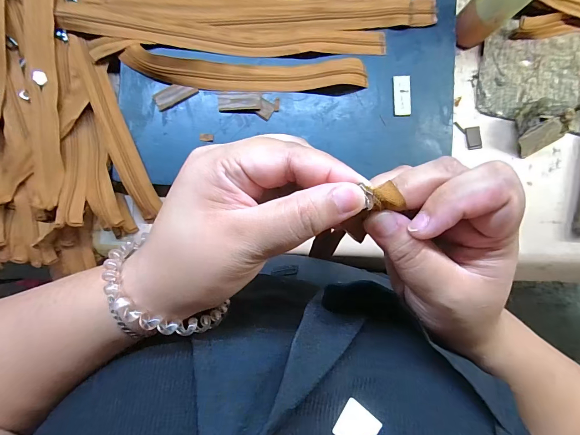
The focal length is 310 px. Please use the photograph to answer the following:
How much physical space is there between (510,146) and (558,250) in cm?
15.8

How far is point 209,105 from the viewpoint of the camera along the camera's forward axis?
0.366 meters

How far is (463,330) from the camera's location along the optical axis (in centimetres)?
17.7

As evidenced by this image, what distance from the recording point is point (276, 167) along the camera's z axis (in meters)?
0.150

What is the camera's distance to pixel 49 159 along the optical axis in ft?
1.132

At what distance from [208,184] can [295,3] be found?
0.334 metres

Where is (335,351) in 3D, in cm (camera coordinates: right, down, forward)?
(2.6, 7.7, 17.9)

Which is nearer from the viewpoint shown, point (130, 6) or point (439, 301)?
point (439, 301)

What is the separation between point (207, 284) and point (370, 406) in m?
0.110

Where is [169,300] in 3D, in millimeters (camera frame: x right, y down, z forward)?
(-59, 41, 154)

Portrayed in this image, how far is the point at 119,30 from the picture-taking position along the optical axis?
353mm

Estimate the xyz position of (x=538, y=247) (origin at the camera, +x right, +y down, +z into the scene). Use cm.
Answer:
(34.3, 4.2, 43.2)

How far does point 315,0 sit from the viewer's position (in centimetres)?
37.8

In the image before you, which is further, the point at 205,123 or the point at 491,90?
the point at 491,90

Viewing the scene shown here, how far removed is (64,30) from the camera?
1.149 feet

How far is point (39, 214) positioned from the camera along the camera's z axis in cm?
34.3

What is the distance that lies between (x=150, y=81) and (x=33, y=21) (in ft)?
0.438

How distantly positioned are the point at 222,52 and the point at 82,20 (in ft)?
0.510

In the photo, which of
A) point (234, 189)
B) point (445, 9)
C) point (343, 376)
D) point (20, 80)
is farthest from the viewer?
point (445, 9)

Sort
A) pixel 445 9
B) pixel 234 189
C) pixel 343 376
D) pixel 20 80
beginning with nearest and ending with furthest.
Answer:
pixel 234 189
pixel 343 376
pixel 20 80
pixel 445 9

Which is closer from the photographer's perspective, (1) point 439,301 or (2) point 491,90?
(1) point 439,301

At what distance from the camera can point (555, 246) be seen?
1.417 feet

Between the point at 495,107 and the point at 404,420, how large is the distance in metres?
0.425
